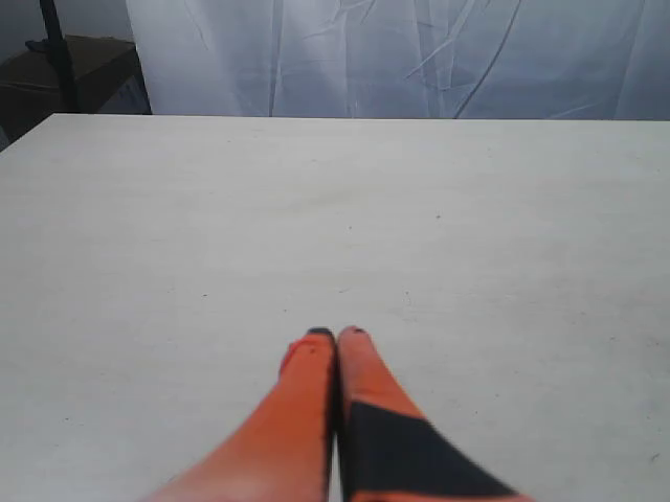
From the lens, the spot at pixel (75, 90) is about 79.5 cm away.
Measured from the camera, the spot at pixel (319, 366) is 9.5 cm away.
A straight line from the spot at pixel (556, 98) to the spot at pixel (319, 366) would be 80.2 cm long.
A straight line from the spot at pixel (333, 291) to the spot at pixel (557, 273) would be 18.0 cm long.
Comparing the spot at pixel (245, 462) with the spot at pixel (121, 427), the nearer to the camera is the spot at pixel (245, 462).
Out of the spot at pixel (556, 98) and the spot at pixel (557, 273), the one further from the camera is the spot at pixel (556, 98).
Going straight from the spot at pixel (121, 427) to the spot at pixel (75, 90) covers 65.0 cm.
